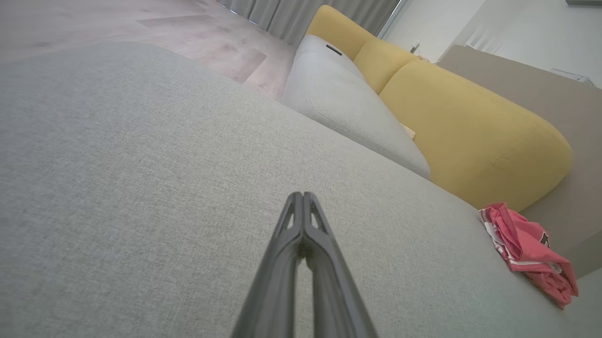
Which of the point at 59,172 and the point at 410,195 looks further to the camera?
the point at 410,195

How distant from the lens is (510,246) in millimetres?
443

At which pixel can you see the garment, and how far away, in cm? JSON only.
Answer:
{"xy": [526, 249], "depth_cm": 42.3}

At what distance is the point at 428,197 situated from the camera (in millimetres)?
460

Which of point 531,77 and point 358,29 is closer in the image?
point 531,77

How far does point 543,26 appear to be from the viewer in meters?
1.291

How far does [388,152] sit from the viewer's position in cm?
75.9

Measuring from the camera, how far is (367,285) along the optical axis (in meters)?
0.230

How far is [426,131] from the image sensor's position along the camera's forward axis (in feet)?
3.415

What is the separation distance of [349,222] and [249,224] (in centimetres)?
12.6

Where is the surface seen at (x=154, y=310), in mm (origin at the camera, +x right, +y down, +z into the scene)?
(-92, 83, 141)

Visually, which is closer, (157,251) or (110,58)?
(157,251)

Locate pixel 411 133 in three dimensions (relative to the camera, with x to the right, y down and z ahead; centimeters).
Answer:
(53.5, -22.1, 110.2)

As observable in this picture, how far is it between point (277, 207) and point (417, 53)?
2.435 m

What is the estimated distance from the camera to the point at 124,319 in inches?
5.17

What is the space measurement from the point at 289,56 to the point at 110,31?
78.60 inches

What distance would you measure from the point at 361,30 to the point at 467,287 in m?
2.936

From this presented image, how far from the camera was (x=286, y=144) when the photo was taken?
1.093 ft
